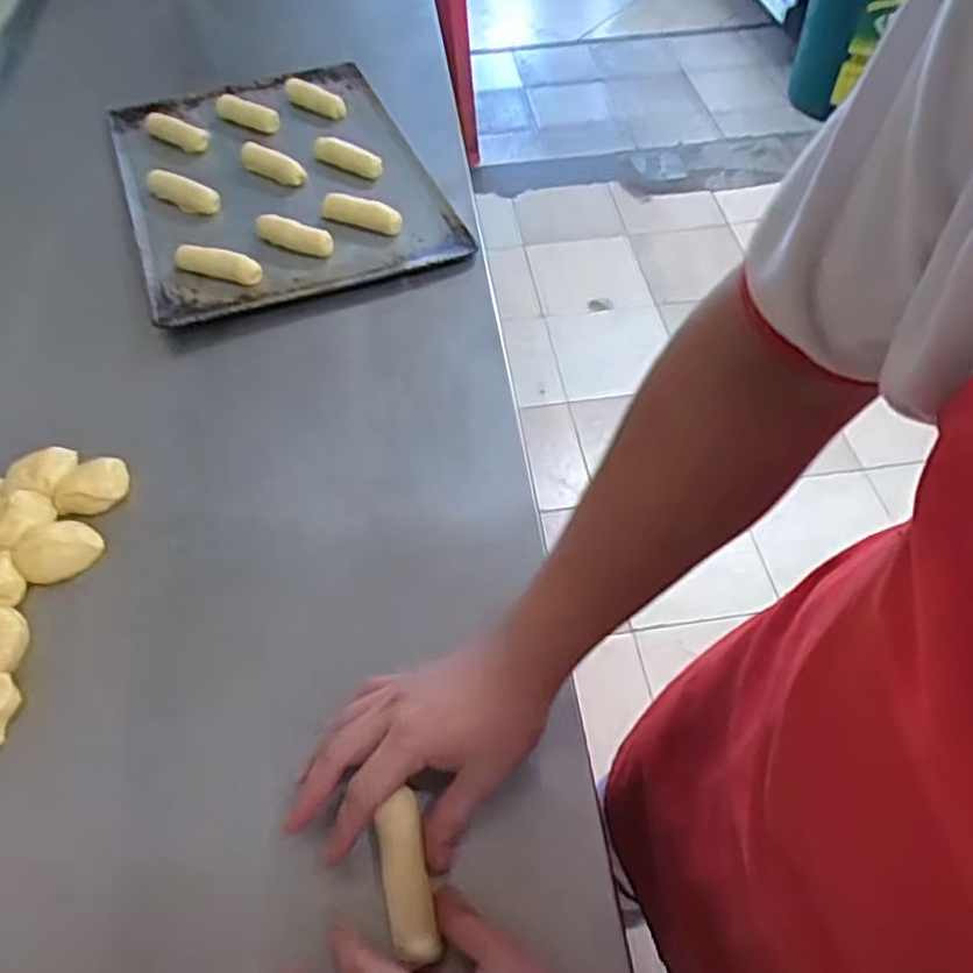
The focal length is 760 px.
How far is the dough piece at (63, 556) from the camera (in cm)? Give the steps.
Edges: (14, 566), (102, 537)
Physical size: about 7.0 cm
Size in pixels = sqrt((102 - 14)^2 + (566 - 537)^2) = 93 px
Depth = focal length * physical size / size in pixels = 760 * 7.0 / 93 = 57.2 cm
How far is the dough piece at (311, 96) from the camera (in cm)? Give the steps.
Edges: (284, 86), (346, 112)
Physical size: about 8.6 cm
Size in pixels = sqrt((346 - 284)^2 + (112 - 86)^2) = 67 px
Depth = focal length * physical size / size in pixels = 760 * 8.6 / 67 = 97.6 cm
